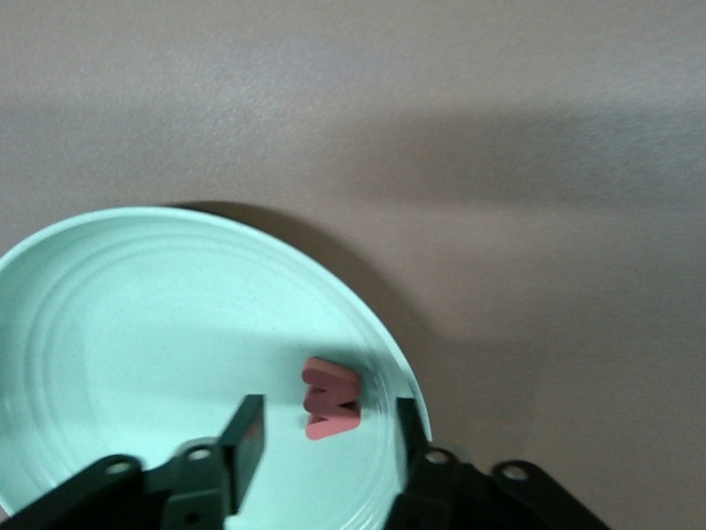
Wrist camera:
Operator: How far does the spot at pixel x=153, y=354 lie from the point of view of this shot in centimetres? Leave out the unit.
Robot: 18.8
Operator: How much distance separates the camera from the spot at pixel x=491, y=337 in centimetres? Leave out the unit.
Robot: 17.3
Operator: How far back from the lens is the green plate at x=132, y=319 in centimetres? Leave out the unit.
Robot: 18.4
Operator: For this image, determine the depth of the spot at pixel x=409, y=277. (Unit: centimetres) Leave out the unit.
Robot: 16.9
